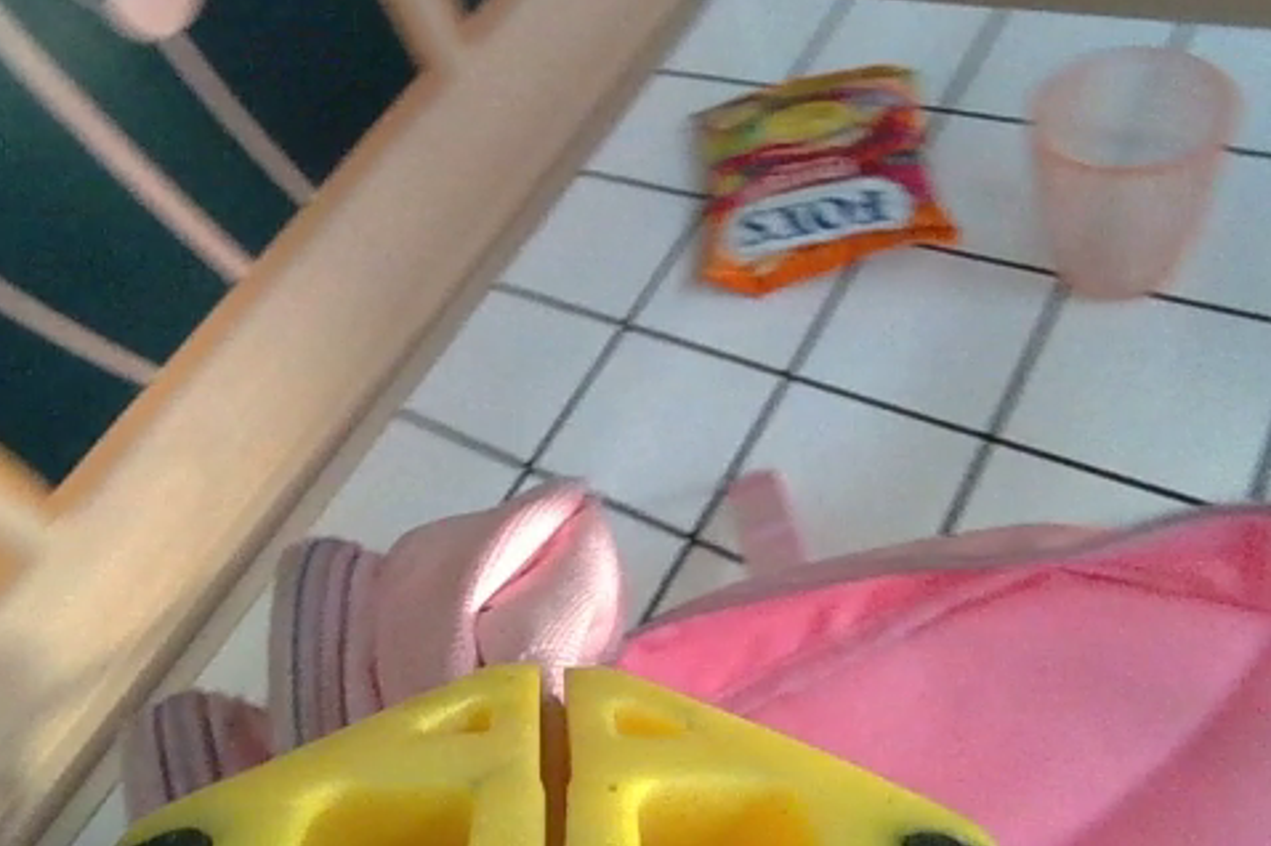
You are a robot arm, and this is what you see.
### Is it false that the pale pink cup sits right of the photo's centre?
No.

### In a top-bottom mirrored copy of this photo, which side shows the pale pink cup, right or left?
Right.

